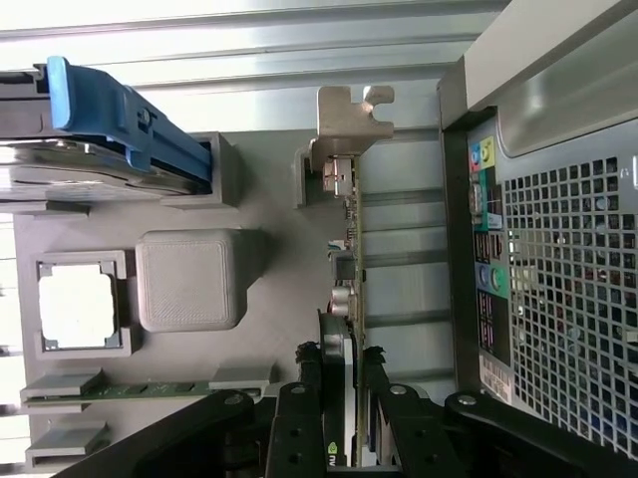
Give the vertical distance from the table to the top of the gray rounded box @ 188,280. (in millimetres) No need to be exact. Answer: Its top is 143 mm up.
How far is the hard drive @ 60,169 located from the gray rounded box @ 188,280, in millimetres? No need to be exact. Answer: 51 mm
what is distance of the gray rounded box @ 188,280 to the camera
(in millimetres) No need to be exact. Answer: 108 mm.
